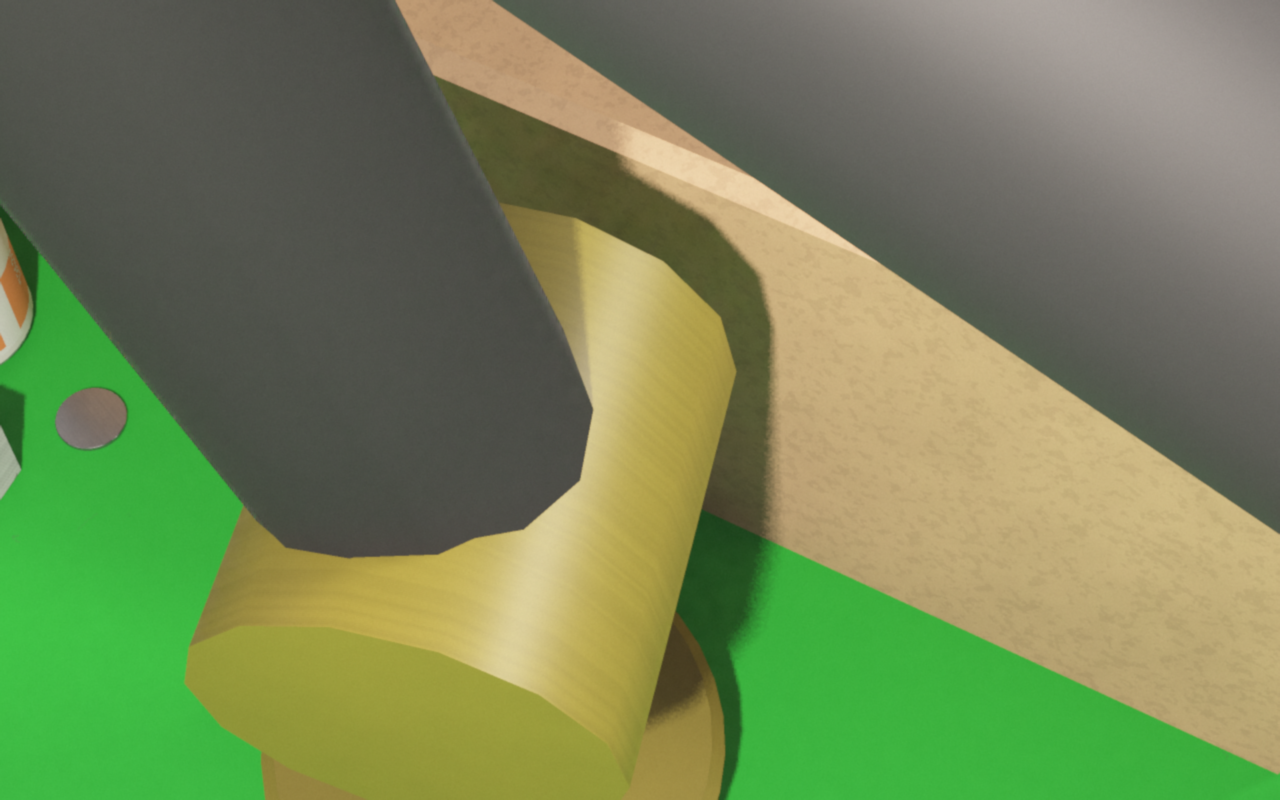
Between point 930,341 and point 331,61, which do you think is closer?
point 331,61

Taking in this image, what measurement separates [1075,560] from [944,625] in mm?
76

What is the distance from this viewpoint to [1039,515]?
1.952 feet

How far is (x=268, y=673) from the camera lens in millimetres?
457

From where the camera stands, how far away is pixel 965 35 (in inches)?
7.53

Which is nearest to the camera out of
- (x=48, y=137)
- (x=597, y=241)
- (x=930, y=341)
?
(x=48, y=137)

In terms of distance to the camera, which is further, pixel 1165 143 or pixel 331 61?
pixel 331 61

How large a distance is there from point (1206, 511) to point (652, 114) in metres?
0.295

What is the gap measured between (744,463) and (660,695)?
0.263 feet

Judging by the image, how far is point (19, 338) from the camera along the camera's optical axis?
2.330ft

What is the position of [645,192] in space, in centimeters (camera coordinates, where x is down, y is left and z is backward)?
(-5.6, -0.1, -56.1)

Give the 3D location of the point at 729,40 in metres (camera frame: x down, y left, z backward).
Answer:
(-0.035, -0.009, -0.202)

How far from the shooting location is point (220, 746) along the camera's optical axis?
64.4cm

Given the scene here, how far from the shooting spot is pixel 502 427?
0.424 meters

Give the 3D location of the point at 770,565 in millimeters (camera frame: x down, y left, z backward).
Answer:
(54, -43, -681)

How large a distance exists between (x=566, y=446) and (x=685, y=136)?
0.339 metres

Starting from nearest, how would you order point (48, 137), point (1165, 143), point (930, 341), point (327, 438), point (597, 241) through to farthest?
point (1165, 143), point (48, 137), point (327, 438), point (597, 241), point (930, 341)

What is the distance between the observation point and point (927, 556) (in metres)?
0.644

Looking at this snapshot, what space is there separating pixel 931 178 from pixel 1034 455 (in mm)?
380

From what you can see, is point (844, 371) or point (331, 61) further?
point (844, 371)

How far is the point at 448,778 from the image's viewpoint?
48.6 centimetres

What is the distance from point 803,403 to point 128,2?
1.067 ft

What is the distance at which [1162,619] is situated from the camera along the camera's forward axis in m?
0.608
